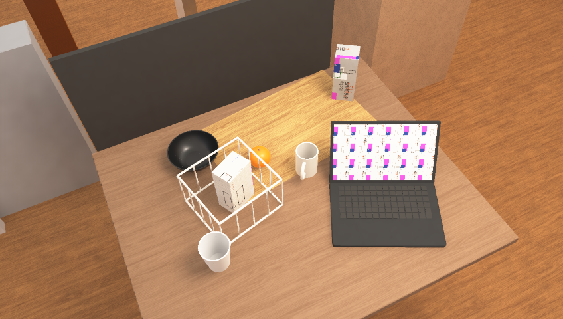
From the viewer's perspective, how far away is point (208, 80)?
1887 mm

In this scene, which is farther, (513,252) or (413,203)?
(513,252)

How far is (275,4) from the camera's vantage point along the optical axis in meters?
1.766

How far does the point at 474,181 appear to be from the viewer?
2.461 metres

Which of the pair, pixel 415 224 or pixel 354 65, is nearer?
pixel 415 224

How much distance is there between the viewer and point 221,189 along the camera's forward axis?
1.355m

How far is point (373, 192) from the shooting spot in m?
1.446

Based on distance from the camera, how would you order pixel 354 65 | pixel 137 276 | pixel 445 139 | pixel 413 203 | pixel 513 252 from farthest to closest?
1. pixel 445 139
2. pixel 513 252
3. pixel 354 65
4. pixel 413 203
5. pixel 137 276

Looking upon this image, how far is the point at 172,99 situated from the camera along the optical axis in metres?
1.879

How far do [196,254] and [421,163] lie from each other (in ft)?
2.313

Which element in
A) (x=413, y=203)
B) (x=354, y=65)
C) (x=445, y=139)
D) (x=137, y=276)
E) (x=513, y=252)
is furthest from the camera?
(x=445, y=139)

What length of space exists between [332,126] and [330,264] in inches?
15.40

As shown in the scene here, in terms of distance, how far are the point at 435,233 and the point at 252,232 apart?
0.518 m

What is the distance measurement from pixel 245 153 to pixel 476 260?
2.478ft

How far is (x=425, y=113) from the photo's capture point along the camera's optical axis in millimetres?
2746

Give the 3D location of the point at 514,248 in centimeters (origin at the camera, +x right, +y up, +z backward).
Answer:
(107.7, -40.9, -223.3)

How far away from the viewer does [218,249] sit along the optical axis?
52.69 inches

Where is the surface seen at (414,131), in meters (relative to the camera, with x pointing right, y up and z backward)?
(0.387, 0.080, -1.406)

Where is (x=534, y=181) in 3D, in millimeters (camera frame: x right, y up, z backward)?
(1283, -113, -2449)

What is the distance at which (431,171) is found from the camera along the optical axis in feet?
4.751

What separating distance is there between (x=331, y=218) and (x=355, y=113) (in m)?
0.432

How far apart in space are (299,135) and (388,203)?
376 mm

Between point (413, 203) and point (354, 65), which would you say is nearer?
point (413, 203)
